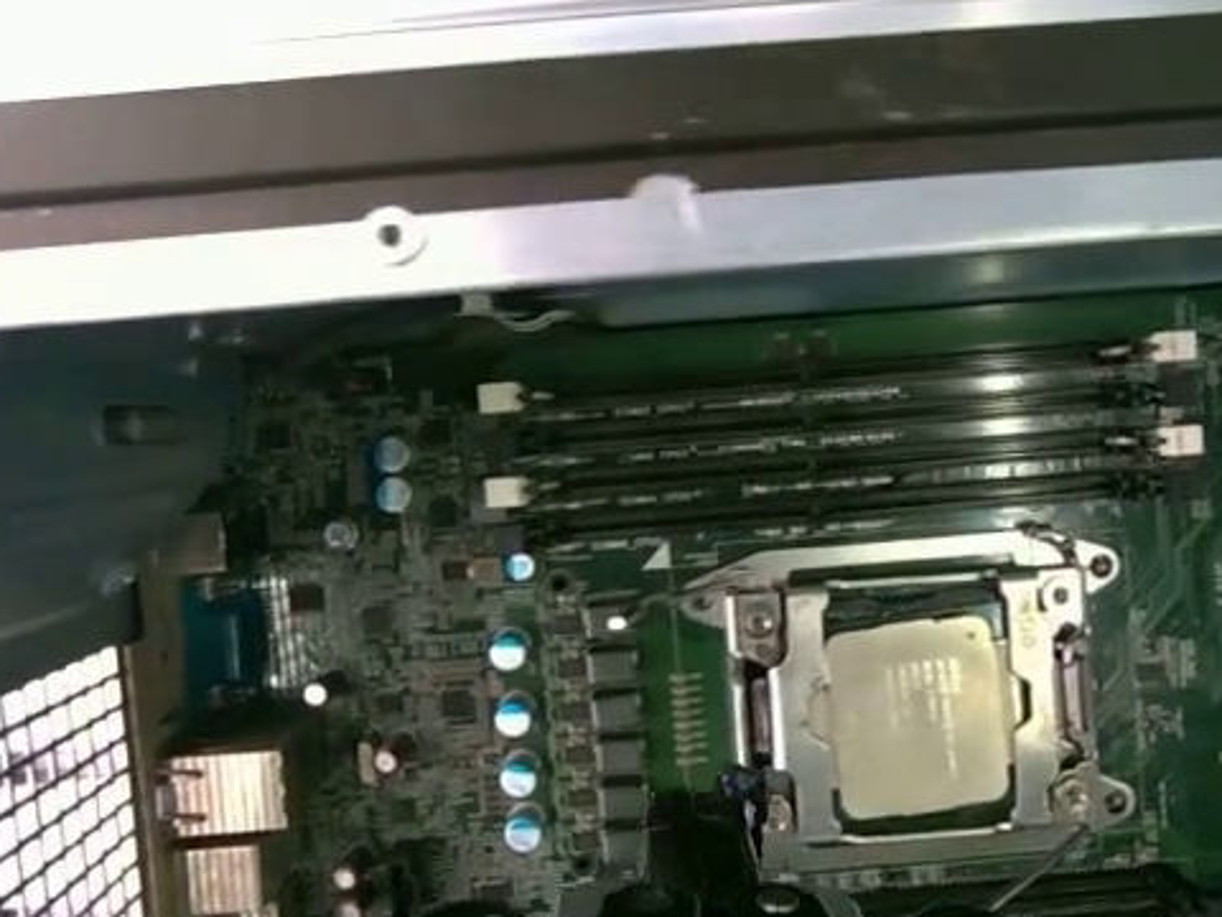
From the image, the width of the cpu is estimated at 4 cm.
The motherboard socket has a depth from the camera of 23 cm.
